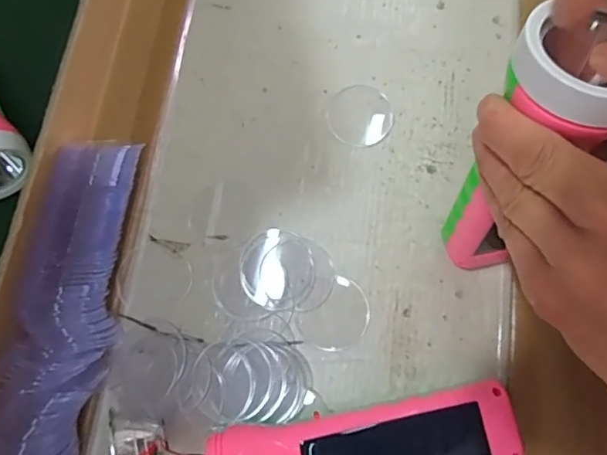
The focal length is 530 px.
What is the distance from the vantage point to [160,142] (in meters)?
0.341

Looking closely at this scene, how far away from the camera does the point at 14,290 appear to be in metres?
0.282

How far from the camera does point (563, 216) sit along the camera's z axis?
176 mm

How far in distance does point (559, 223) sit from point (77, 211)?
9.37 inches

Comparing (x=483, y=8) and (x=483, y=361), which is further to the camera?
(x=483, y=8)

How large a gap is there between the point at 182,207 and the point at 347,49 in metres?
0.154

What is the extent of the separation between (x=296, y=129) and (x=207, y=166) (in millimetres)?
63

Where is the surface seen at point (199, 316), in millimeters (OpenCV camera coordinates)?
(-62, 52, 320)

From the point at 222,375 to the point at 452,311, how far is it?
0.139 m

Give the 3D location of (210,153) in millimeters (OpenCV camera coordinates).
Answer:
(-61, -49, 341)

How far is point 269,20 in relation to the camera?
360 millimetres

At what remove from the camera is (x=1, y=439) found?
0.273 metres

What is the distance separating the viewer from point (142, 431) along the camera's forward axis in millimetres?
289

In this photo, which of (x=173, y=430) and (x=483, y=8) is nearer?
(x=173, y=430)

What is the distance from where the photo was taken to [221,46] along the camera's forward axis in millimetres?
358

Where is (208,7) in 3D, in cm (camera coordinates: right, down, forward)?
(-6.8, -15.7, 36.4)

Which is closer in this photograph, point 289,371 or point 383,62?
point 289,371

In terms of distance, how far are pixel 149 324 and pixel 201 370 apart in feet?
0.144

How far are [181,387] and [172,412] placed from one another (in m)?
0.013

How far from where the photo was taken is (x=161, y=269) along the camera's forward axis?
1.081ft

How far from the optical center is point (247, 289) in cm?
32.2
